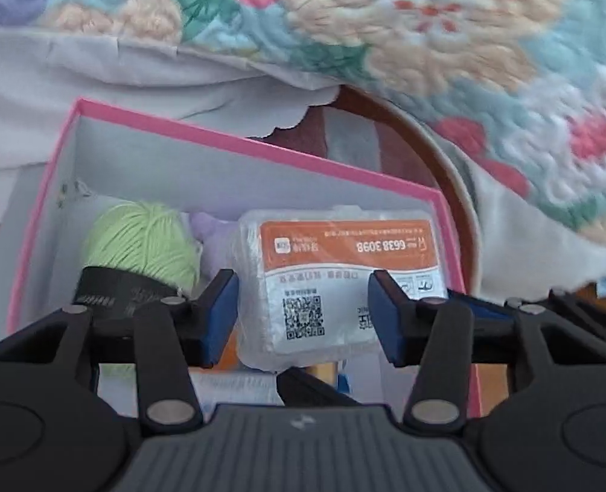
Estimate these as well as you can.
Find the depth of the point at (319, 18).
~25.3 cm
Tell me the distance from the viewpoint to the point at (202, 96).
~36.4 cm
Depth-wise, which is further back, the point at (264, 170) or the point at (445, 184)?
the point at (445, 184)
